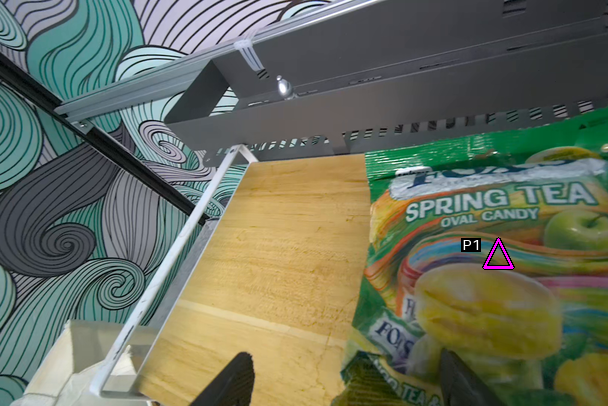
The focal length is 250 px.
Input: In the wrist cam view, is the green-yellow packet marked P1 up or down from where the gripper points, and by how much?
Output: 1.3 inches up.
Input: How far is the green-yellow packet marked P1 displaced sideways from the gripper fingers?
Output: 2.4 inches right.
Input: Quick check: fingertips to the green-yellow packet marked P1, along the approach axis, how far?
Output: 0.8 inches.
